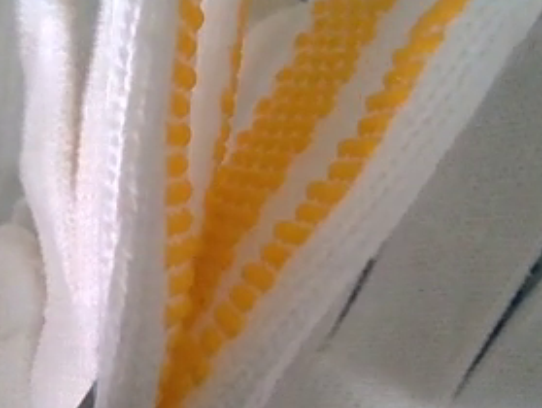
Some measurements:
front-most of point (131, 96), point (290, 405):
point (131, 96)
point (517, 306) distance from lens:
167 millimeters
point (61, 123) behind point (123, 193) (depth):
100 millimeters
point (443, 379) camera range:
167 millimeters
